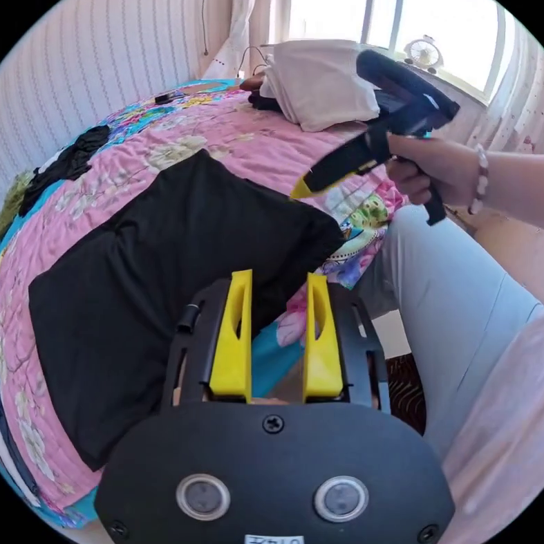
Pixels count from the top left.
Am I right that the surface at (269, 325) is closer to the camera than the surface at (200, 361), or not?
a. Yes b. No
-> b
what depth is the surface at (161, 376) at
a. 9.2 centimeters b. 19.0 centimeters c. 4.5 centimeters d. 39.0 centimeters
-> b
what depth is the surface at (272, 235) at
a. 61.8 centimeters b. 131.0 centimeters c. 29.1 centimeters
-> c
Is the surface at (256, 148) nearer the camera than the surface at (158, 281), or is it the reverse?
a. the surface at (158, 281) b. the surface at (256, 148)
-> a
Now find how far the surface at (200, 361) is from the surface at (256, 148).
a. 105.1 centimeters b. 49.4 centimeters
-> b
